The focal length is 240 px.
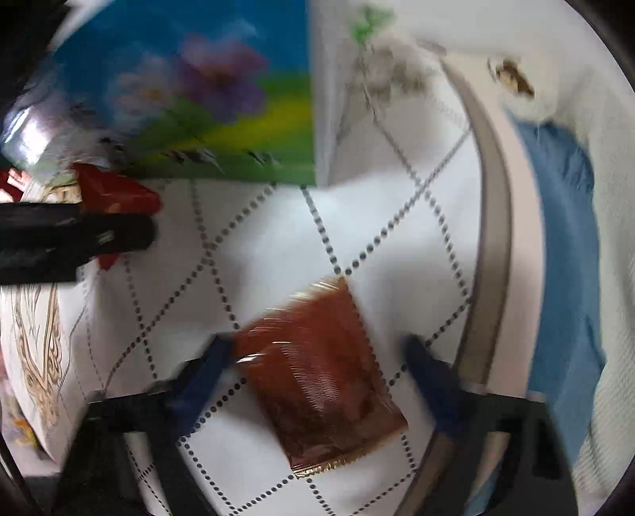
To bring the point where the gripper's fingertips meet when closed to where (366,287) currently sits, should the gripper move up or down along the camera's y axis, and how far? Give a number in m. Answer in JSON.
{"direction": "up", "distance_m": 0.029}

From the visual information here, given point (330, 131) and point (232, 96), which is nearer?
point (232, 96)

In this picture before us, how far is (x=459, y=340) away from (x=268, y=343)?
0.083 m

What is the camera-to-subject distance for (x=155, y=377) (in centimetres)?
9.6

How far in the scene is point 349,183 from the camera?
11.0cm

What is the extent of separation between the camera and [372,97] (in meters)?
0.128

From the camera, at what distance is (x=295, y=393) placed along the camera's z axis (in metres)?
0.093

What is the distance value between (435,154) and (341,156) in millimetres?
51

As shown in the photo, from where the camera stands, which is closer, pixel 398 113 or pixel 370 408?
pixel 370 408

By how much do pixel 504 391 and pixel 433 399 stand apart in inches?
2.01

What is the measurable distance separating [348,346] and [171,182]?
0.132 meters

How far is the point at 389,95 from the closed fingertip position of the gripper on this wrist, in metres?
0.160

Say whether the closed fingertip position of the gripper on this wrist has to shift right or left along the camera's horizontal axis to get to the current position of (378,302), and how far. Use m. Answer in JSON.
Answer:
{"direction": "right", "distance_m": 0.024}

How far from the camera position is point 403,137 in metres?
0.115

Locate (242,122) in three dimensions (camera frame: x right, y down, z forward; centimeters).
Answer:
(-3.4, -6.7, 9.4)

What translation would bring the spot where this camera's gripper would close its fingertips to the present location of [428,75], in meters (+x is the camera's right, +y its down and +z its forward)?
(0.092, -0.198, 0.011)

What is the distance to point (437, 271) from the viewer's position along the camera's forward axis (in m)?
0.097

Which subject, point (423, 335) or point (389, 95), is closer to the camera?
point (423, 335)

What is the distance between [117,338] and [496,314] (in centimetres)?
19.8

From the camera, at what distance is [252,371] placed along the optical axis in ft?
0.316

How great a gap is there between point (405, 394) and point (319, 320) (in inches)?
1.98

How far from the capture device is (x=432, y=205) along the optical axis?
4.08 inches

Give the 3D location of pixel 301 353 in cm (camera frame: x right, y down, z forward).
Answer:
(-0.6, 3.5, 9.6)

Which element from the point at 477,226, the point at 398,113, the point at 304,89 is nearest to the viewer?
the point at 304,89

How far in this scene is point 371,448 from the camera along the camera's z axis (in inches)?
3.36

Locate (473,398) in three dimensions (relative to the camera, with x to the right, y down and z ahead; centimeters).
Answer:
(5.3, 4.4, 6.2)

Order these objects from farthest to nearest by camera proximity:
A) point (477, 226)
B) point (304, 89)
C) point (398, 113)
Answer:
point (398, 113) → point (477, 226) → point (304, 89)
